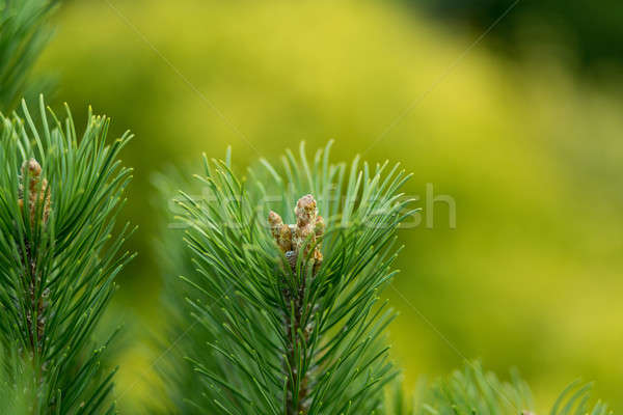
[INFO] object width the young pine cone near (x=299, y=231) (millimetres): 17
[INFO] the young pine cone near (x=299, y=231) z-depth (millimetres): 293
